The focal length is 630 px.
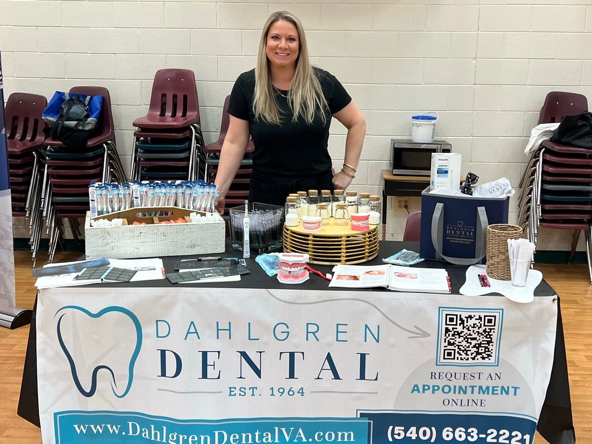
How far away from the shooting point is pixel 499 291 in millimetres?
2012

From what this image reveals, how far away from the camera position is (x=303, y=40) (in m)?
2.80

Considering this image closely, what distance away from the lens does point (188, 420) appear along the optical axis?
6.88 feet

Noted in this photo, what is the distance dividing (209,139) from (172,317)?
310 cm

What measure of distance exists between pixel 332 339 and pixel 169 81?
323 centimetres

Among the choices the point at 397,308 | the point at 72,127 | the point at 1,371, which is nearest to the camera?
the point at 397,308

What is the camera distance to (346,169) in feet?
10.2

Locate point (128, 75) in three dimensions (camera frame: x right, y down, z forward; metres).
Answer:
(-1.30, -1.14, 4.89)

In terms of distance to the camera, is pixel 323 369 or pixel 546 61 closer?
pixel 323 369

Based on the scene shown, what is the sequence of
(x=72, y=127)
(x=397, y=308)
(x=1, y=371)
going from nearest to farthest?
(x=397, y=308) → (x=1, y=371) → (x=72, y=127)

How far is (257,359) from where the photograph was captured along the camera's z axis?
207 cm

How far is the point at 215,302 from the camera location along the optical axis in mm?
2055

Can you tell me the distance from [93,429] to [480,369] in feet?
4.24

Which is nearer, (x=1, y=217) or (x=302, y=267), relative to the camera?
(x=302, y=267)

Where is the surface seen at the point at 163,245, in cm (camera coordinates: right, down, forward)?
(-50, 9, 238)

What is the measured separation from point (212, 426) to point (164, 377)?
0.23m

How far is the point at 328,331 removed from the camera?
204cm

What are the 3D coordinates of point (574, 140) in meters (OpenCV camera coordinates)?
(1.94, -0.57, 4.38)

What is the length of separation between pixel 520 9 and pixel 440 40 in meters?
0.62

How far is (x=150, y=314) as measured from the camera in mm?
2066

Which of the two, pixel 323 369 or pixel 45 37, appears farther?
pixel 45 37

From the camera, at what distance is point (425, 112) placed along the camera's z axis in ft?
15.9

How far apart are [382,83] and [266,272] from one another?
3016 millimetres
